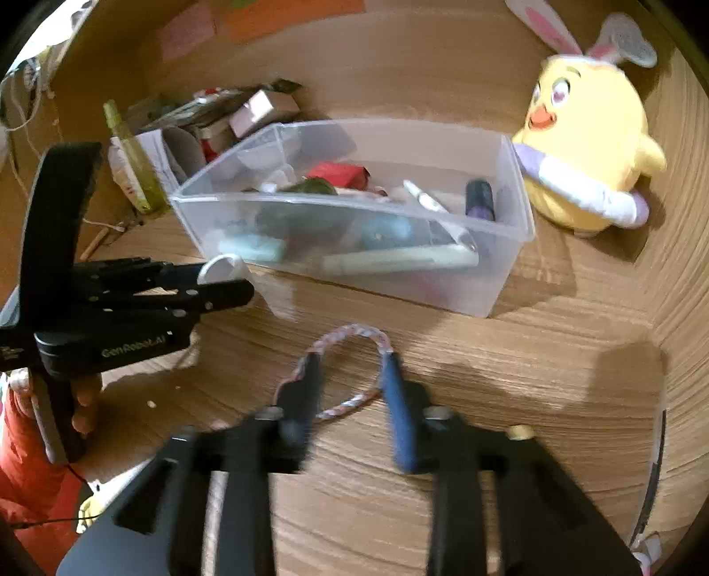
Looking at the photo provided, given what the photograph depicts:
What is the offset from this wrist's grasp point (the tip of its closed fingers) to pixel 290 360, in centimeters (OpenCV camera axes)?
(-3.8, 0.4, 3.6)

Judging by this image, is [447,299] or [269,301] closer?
[447,299]

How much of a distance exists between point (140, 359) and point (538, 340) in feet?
0.74

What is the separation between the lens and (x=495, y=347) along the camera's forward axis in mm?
150

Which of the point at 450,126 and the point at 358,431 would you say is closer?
the point at 358,431

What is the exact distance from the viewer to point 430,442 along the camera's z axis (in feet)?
0.23

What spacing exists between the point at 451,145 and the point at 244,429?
268 mm

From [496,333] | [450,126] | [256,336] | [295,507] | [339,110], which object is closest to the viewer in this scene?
[295,507]

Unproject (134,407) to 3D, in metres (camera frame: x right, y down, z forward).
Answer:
(-0.167, 0.087, 0.149)

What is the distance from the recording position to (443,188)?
0.26m

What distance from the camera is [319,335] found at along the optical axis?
0.17 metres

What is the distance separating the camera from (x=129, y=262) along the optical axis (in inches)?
6.23

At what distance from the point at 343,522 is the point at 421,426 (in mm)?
80

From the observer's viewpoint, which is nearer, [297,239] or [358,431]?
[358,431]

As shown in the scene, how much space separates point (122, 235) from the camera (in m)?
0.34

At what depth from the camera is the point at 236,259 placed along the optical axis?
0.19 metres

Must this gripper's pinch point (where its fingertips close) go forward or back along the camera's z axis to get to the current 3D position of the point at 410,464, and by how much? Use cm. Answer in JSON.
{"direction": "back", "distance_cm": 6.6}

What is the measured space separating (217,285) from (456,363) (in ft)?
0.50

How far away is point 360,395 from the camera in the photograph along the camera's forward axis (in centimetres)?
14.4

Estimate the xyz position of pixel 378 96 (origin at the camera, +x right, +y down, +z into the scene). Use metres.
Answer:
(0.038, -0.259, 0.290)

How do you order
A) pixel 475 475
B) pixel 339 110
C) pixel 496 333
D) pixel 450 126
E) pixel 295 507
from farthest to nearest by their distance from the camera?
pixel 339 110
pixel 450 126
pixel 496 333
pixel 295 507
pixel 475 475

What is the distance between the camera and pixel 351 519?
10.1cm

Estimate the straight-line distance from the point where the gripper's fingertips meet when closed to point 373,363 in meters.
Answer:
0.03

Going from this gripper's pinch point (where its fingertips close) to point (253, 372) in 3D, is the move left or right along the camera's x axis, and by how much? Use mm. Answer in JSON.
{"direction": "left", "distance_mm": 62}

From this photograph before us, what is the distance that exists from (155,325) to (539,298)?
235 mm

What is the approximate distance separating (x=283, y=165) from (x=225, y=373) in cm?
25.5

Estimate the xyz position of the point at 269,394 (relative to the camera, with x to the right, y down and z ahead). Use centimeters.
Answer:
(-4.8, 6.0, 15.2)
